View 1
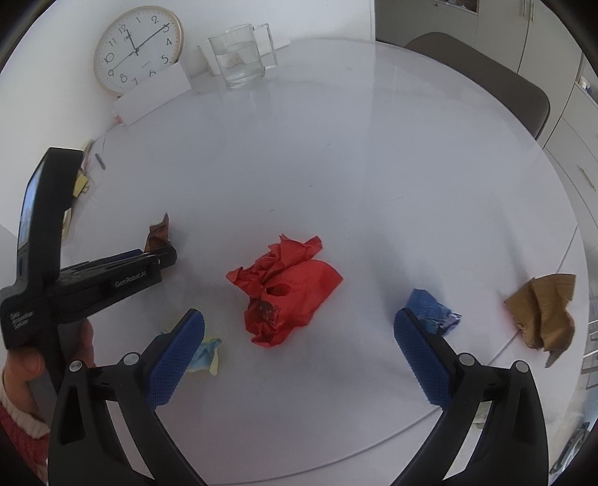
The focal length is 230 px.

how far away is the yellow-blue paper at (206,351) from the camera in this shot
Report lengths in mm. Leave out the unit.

148

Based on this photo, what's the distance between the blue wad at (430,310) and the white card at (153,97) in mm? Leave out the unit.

625

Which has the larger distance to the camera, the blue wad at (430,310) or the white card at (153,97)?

white card

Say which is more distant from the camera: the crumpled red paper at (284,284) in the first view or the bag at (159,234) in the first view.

bag

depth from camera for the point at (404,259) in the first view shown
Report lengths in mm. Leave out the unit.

176

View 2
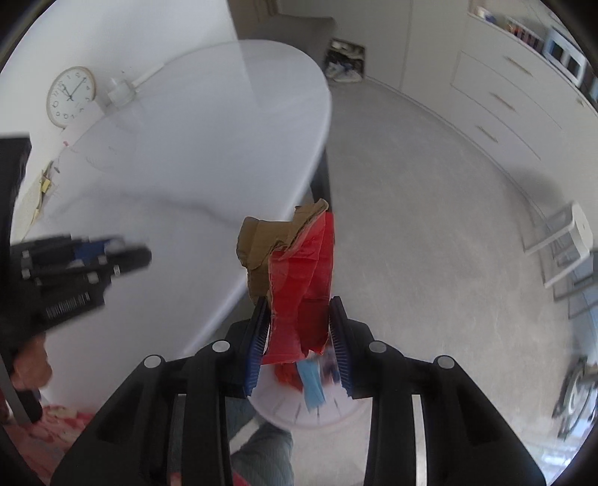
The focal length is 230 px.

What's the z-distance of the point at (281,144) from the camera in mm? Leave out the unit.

287

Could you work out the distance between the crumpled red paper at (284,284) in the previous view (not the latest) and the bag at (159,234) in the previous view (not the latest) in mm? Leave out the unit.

148

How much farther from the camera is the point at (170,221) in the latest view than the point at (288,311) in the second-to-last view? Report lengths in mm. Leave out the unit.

109

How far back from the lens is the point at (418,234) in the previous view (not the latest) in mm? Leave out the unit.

183

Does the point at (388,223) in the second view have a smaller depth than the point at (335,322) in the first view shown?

No

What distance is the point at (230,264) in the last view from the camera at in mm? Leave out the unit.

226

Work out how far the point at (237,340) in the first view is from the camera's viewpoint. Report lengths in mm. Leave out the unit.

168

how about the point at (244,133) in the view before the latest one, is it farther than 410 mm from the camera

No

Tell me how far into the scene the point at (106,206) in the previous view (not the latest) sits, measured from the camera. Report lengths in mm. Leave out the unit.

274

